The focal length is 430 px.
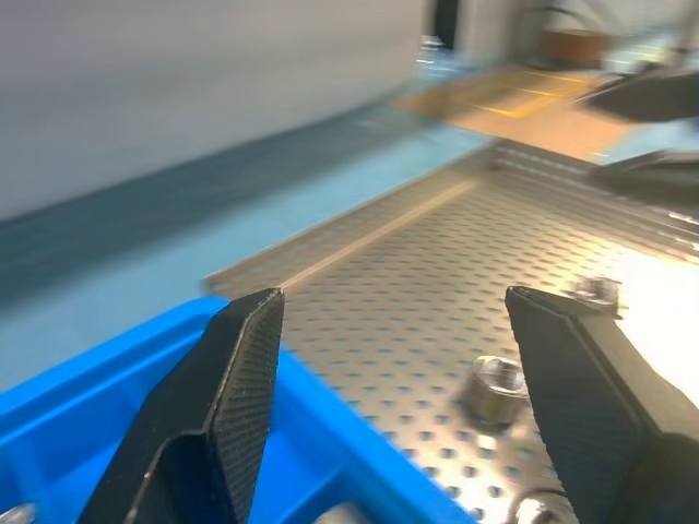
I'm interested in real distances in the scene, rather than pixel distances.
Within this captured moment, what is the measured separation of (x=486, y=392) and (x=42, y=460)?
22.7 cm

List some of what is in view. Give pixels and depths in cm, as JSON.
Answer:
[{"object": "roller", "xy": [498, 388], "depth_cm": 23.7}, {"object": "steel tray", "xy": [415, 273], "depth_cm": 36.0}]

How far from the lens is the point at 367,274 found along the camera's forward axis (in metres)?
0.360

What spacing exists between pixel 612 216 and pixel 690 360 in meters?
0.188

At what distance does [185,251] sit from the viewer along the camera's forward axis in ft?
1.270

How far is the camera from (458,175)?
0.495 meters

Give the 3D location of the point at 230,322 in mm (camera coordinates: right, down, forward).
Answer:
(-22, 11, 80)

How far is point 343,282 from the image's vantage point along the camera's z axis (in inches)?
13.88

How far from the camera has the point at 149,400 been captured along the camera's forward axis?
2.57 inches

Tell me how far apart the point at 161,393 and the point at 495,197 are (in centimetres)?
45.0

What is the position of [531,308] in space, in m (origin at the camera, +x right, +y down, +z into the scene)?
(0.039, 0.010, 0.091)

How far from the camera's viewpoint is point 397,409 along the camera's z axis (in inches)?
9.92

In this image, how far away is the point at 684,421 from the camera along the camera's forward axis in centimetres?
5.8

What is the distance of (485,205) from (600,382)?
1.327ft

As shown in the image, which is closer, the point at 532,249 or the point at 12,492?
the point at 12,492

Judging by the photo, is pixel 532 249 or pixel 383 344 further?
pixel 532 249

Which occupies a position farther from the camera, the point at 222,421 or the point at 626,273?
the point at 626,273

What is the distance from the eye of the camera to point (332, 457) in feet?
0.606
